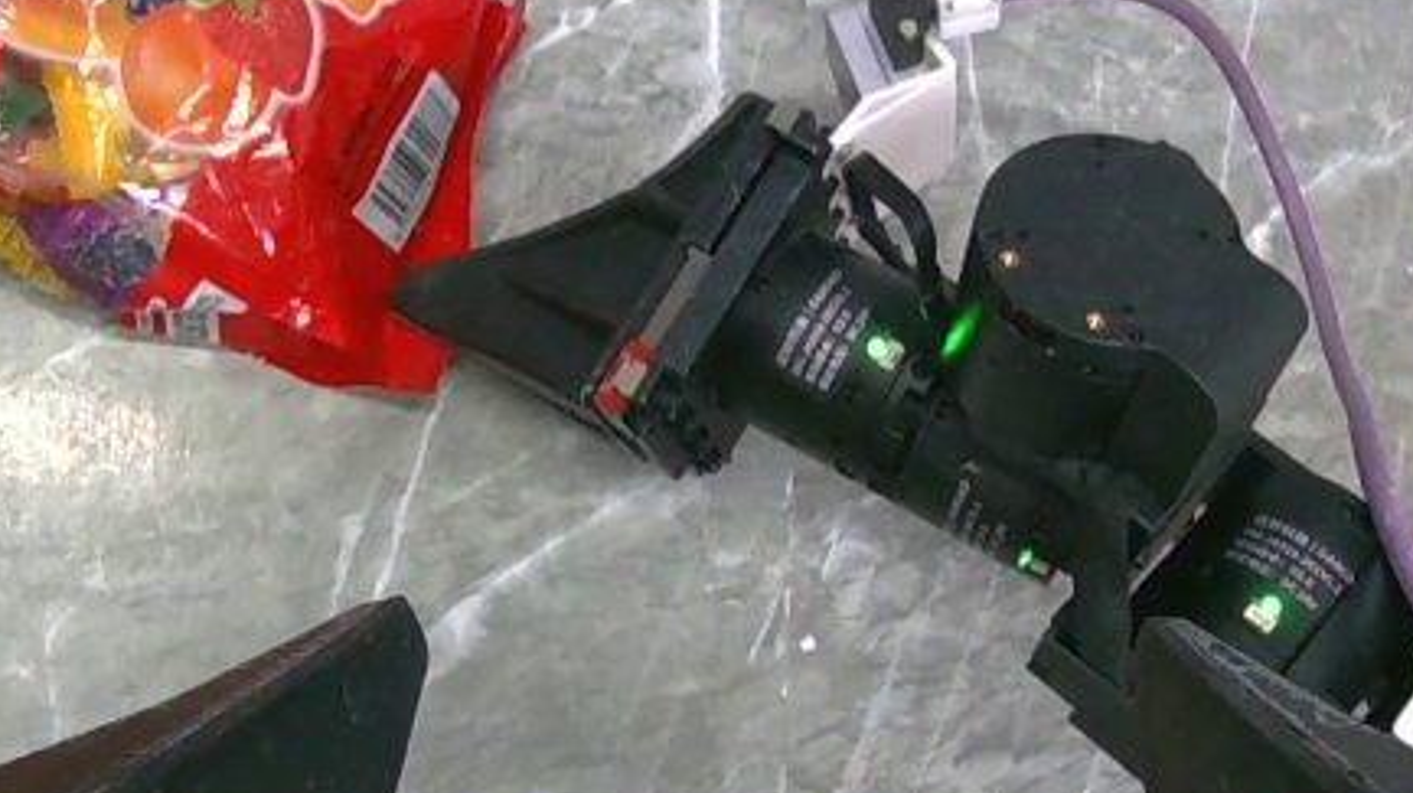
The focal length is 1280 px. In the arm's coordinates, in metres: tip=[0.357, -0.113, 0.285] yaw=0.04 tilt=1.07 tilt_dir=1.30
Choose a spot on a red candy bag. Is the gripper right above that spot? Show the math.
Red candy bag: pixel (109, 21)
Going straight down, the gripper lands at: (367, 622)
Error right in the picture ≈ -0.078 m
Error up in the picture ≈ 0.143 m
Picture right, in the arm's axes = (cos(yaw), sin(yaw)) = (cos(0.04), sin(0.04)) = (0.999, 0.040)
Picture up, in the arm's axes = (-sin(yaw), cos(yaw)) = (-0.040, 0.999)
Move = error right * picture right + error up * picture up = -0.078 * (0.999, 0.040) + 0.143 * (-0.040, 0.999) = (-0.084, 0.140) m
New position = tip + move = (0.357, -0.113) + (-0.084, 0.140) = (0.273, 0.027) m
Length of the move = sqrt((-0.084)^2 + 0.140^2) = 0.163 m
Lined up (within 0.02 m)? 0.163 >= 0.02, so no
